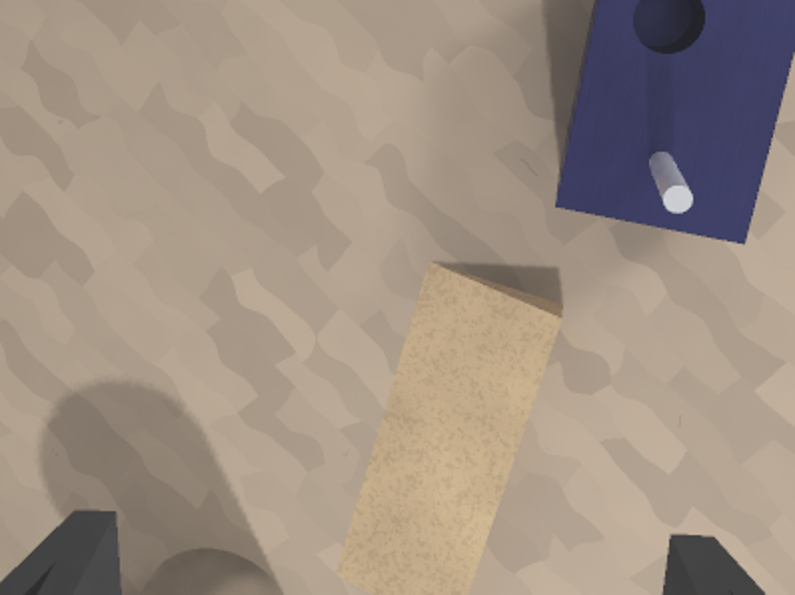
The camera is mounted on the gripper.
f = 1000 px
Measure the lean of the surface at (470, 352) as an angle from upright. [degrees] 73
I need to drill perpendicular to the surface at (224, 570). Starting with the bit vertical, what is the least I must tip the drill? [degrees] 90
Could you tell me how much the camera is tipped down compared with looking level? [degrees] 70
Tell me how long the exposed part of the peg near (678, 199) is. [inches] 2.2
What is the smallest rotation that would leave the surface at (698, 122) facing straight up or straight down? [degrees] 0
